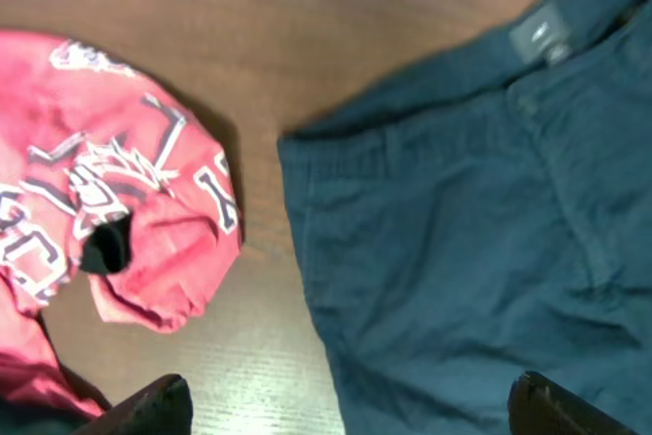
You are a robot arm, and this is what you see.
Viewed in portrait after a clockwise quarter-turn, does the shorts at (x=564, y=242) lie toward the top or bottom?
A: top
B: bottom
B
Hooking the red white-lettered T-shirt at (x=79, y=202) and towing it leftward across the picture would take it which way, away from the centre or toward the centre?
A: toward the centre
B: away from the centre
B
